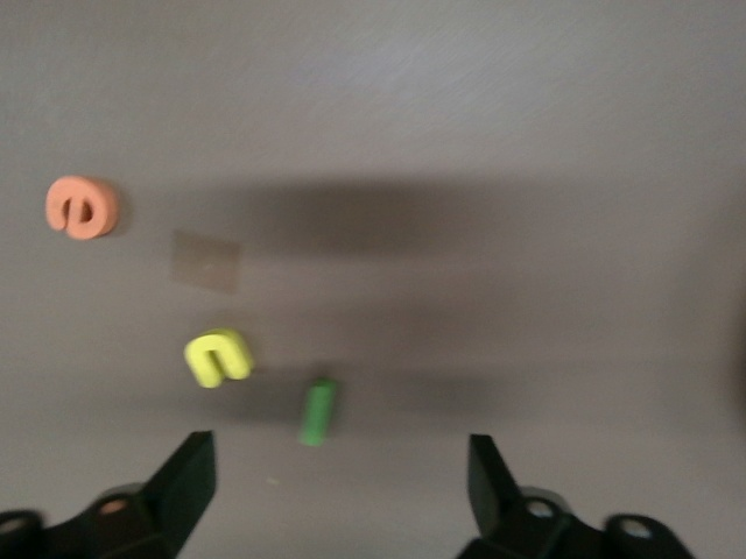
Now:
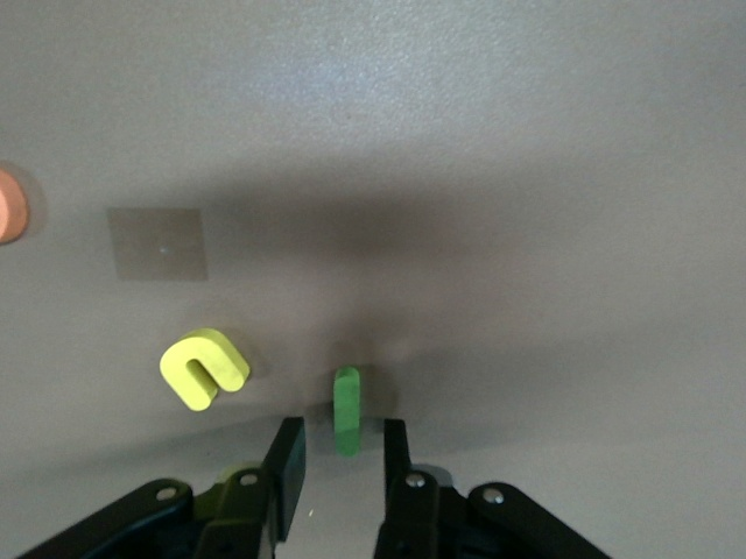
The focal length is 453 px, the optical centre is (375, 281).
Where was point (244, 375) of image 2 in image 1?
[248, 369]
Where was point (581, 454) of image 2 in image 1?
hidden
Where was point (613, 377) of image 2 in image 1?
[520, 427]
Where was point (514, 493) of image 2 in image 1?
on the gripper
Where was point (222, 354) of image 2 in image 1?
[235, 351]
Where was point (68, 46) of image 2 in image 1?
[175, 113]
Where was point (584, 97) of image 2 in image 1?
[532, 225]
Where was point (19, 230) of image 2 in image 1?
[108, 229]
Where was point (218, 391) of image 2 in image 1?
[225, 378]
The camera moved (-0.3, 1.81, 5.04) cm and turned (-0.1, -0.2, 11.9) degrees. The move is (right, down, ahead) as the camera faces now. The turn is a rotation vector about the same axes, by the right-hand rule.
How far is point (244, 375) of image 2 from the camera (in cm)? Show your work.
Same point in image 1: (248, 369)
Lens distortion: small
With the camera's turn undone = (248, 369) rotated by (0.1, 0.2, -11.9) degrees = (270, 392)
Parallax in x = 270 − 244 = 26 px
Pixels from centre = 270 − 375 = -105 px
Depth = (focal length × move right − pixels from centre × move ahead) / parallax = (453 × (-0.3) − (-105) × 5.04) / 26 = (-135.9 − (-529.2)) / 26 = 393.3 / 26 = 15.1 cm
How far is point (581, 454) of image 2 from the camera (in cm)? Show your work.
Same point in image 1: hidden, so can't triangulate
Depth ≈ 16.5 cm
